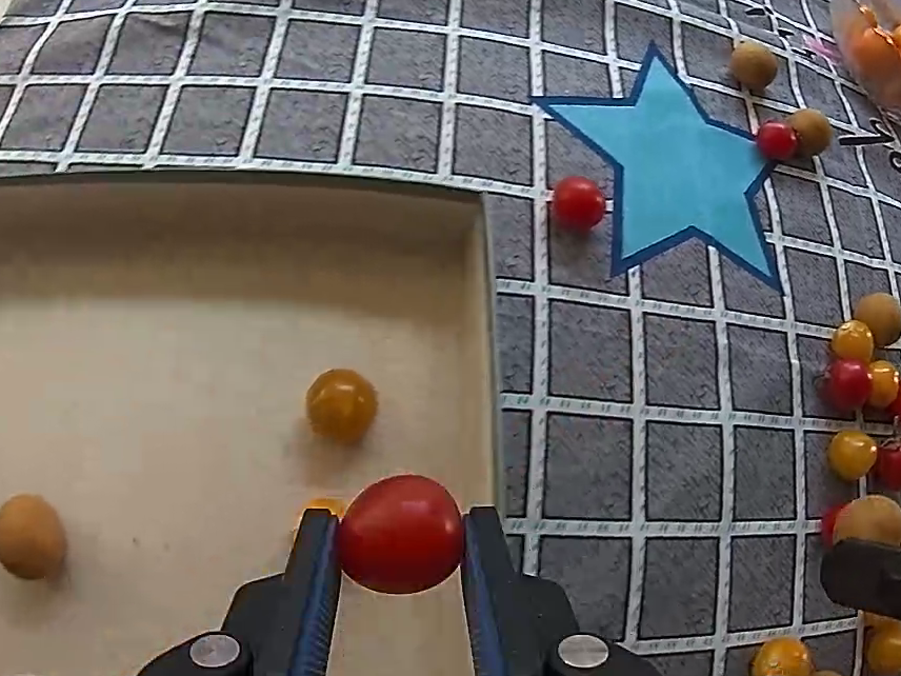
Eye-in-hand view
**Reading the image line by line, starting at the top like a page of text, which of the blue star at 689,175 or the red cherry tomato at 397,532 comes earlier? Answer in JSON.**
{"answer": "the blue star"}

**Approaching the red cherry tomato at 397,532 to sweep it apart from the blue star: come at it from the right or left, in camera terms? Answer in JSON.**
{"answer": "right"}

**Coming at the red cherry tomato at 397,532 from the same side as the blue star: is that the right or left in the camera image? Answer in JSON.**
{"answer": "right"}

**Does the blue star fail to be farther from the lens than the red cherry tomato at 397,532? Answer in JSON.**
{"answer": "no"}

